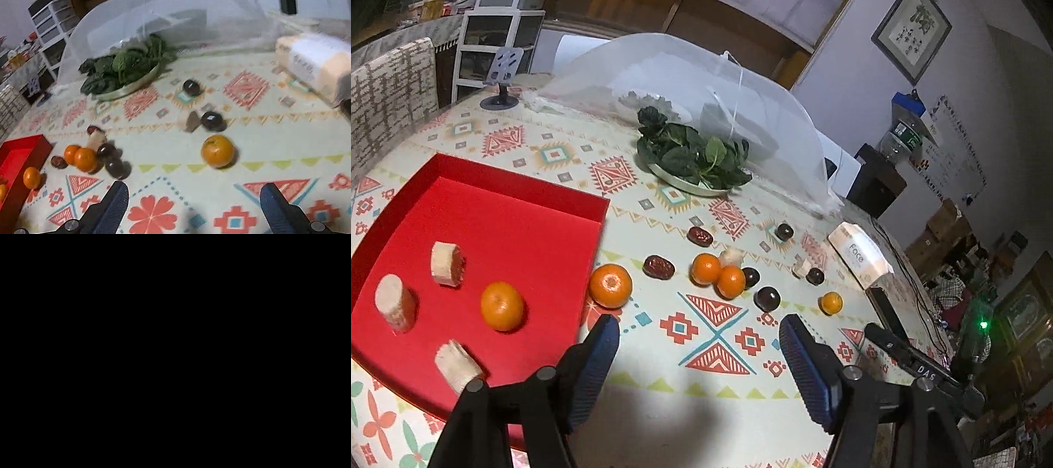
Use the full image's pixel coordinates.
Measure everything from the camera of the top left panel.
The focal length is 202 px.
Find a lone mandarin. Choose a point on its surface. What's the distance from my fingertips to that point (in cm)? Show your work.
Where the fingertips would meet: at (195, 185), depth ≈ 12.9 cm
Lone mandarin: at (217, 151), depth ≈ 19.1 cm
Forward = object depth − fingertip depth = 19.1 − 12.9 = 6.2 cm
Right of the fingertips ≈ 2.2 cm
Down from the fingertips ≈ -1.6 cm
Distance = √(forward² + right² + down²) = √(6.2² + 2.2² + (-1.6)²) = 6.8 cm
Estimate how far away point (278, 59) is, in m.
0.30
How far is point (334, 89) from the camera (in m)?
0.20
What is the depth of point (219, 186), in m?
0.19
